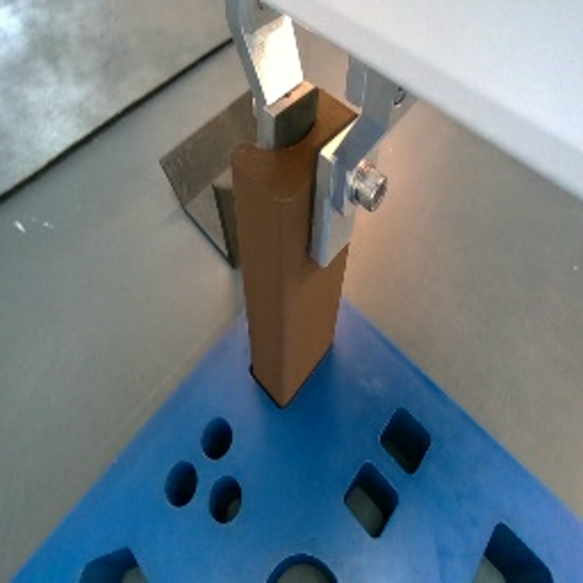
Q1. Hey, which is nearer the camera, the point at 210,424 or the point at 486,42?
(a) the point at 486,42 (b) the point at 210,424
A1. a

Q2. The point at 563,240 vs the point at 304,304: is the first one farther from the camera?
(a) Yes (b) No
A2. a

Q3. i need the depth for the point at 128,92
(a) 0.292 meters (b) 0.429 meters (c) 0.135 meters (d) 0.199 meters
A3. b

